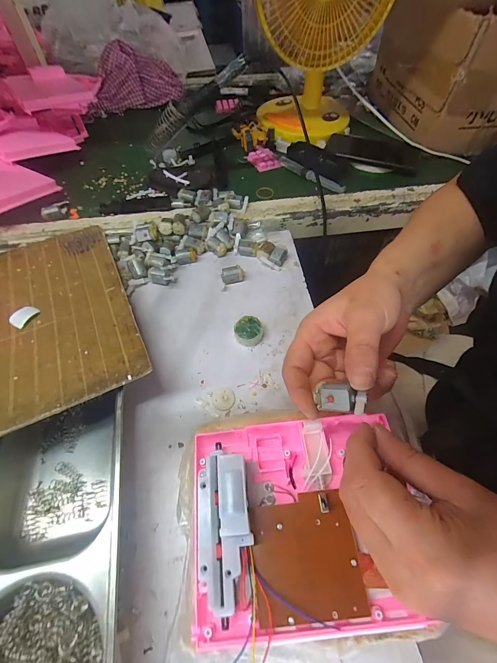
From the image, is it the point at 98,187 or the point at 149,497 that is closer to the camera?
the point at 149,497

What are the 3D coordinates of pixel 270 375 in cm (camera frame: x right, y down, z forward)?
(2.5, 4.9, 33.0)

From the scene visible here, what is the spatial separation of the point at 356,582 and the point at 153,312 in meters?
0.329

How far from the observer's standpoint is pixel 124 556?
24.4 centimetres

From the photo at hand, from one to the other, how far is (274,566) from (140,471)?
14.2 centimetres

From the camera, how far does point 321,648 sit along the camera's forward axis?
18.7 cm

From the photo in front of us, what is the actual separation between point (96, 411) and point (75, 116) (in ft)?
2.115

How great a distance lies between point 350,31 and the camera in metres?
0.489

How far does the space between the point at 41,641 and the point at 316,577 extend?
0.590 feet

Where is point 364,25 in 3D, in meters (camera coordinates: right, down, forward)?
(0.189, -0.500, 0.491)

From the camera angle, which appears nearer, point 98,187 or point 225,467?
point 225,467

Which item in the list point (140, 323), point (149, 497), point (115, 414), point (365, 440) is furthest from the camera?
point (140, 323)

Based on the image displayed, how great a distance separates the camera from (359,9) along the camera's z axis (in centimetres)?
47.0

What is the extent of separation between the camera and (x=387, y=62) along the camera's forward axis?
2.112 ft

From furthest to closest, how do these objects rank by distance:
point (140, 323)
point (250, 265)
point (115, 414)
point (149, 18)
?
1. point (149, 18)
2. point (250, 265)
3. point (140, 323)
4. point (115, 414)

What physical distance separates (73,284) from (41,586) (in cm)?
29.3

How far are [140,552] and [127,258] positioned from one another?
0.337 m

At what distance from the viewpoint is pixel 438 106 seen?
50.5cm

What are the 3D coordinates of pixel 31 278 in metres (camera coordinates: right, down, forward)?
(-0.271, -0.067, 0.375)

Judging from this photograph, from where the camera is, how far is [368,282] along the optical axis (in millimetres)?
239

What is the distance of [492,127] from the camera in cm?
52.9

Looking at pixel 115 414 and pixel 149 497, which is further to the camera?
pixel 115 414

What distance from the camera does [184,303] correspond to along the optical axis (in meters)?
0.391
